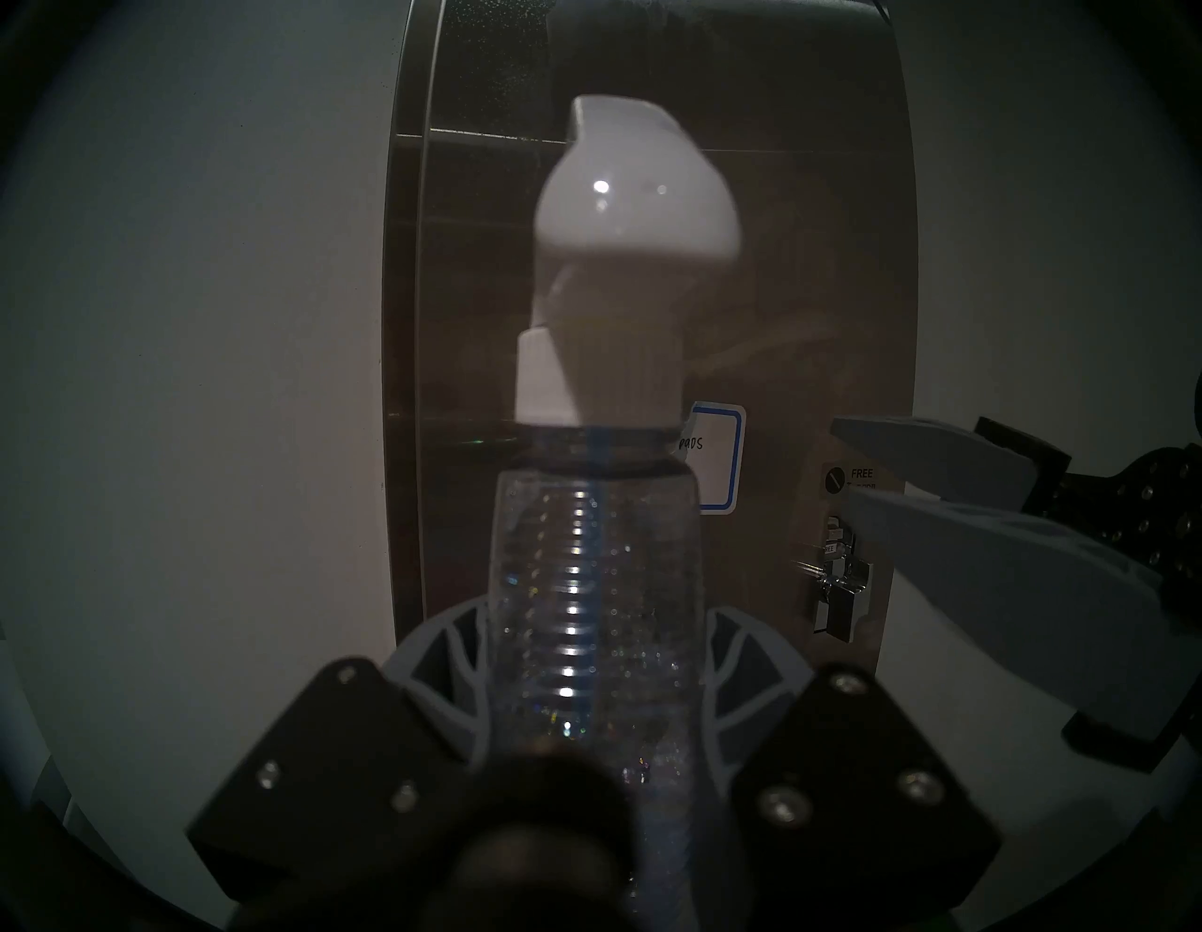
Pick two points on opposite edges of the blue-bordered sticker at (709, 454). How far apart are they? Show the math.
Actual span ≈ 5.9 cm
Endpoints: (703, 514), (715, 403)
Span in the image = √((715 − 703)² + (514 − 403)²) = 112 px
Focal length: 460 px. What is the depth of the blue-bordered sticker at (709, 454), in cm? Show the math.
Distance from the camera = focal length × actual span ÷ span in the image = 460 × 5.9 ÷ 112 = 24.2 cm
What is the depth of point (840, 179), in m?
0.24
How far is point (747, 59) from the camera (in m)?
0.21
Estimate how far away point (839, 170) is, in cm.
24.1
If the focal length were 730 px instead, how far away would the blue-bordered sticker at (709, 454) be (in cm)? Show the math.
Distance from the camera = focal length × actual span ÷ span in the image = 730 × 5.9 ÷ 112 = 38.5 cm
